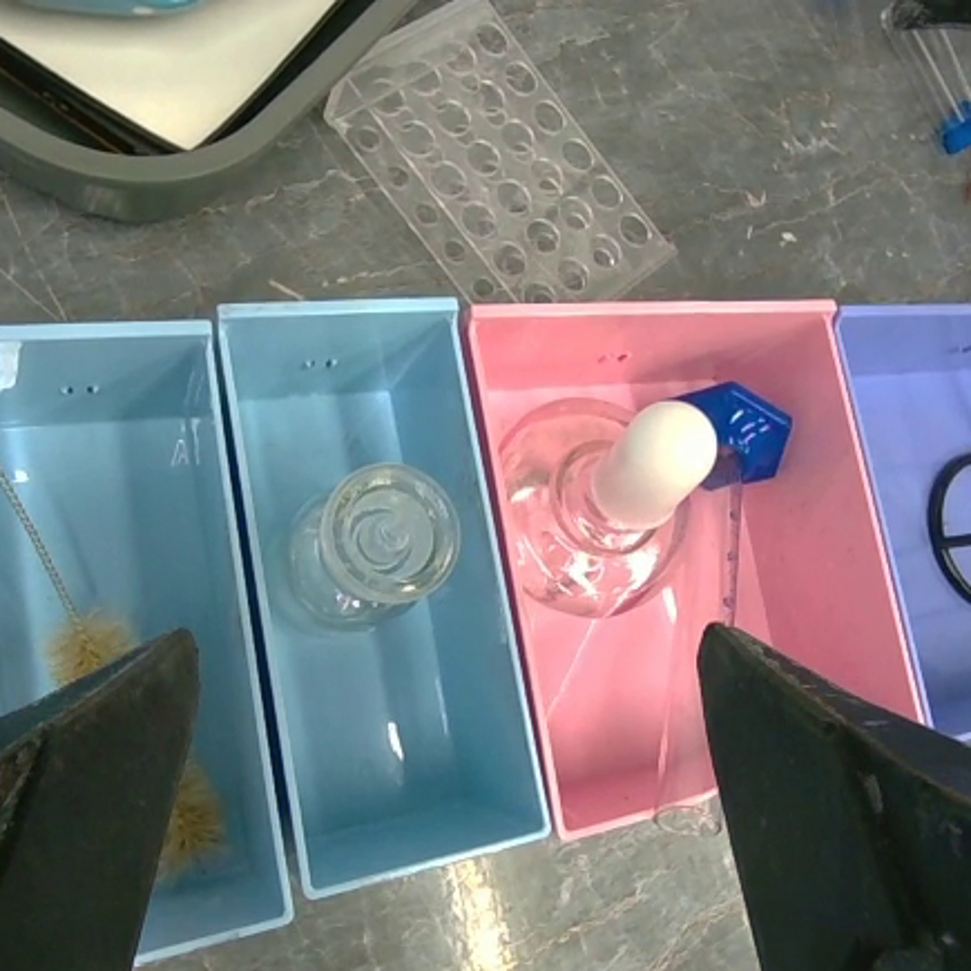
If the brush at (94, 637) were moved to the opposite side of the gripper, would it then be to the right of the gripper from the camera's view?
[A] no
[B] yes
Answer:
[B] yes
Scanning the camera image from right to left, does the brush at (94, 637) show up earlier than the gripper?
[A] yes
[B] no
Answer:
[B] no
